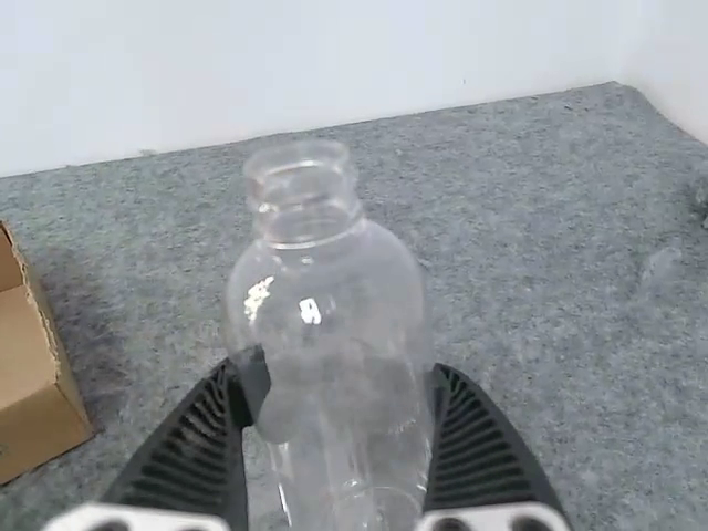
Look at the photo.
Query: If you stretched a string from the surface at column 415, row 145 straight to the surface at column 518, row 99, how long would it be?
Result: Around 163 mm.
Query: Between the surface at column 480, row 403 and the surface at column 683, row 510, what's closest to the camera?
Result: The surface at column 480, row 403 is nearer the lens.
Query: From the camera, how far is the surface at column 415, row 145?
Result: 501 mm from the camera.
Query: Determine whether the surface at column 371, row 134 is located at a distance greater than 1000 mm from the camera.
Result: no
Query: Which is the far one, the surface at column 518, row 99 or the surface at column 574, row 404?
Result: Farther: the surface at column 518, row 99
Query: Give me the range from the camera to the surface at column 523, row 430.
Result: About 280 mm.
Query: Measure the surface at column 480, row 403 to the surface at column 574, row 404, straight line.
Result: They're about 216 mm apart.
